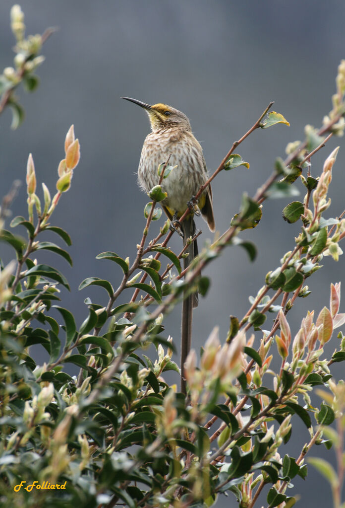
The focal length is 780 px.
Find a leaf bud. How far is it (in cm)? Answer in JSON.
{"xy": [30, 176], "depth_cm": 80.0}
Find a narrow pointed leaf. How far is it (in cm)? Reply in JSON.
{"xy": [68, 324], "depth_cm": 81.1}
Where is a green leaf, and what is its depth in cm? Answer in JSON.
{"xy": [48, 273], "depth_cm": 78.7}
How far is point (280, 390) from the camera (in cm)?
80.5
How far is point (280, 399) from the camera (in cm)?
79.7
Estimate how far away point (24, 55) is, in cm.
63.2
